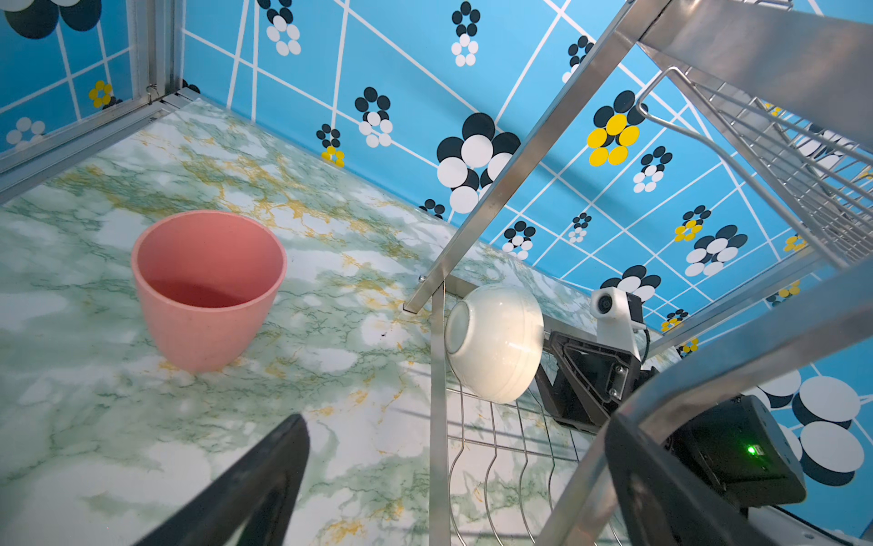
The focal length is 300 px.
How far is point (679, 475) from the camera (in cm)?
7.0
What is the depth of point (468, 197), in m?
0.602
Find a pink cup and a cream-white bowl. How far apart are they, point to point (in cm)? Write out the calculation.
Pink cup: pixel (207, 260), depth ≈ 23.6 cm
Cream-white bowl: pixel (495, 321), depth ≈ 30.4 cm
Gap in the image plane ≈ 24.1 cm
Depth gap = 30.4 - 23.6 = 6.8 cm
Distance = sqrt(gap in the image plane^2 + depth gap^2) = sqrt(24.1^2 + 6.8^2) = 25.0 cm
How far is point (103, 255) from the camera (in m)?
0.261
